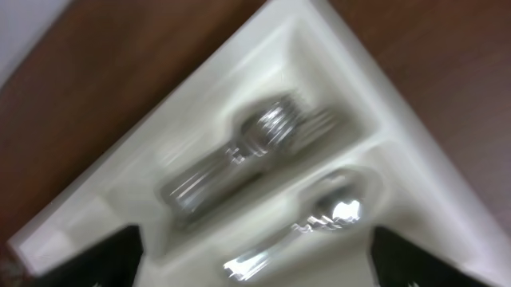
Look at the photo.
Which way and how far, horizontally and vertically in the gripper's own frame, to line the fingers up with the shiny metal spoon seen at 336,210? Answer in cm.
7.6 to the right, 8.4 down
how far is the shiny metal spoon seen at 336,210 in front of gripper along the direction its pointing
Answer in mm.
119
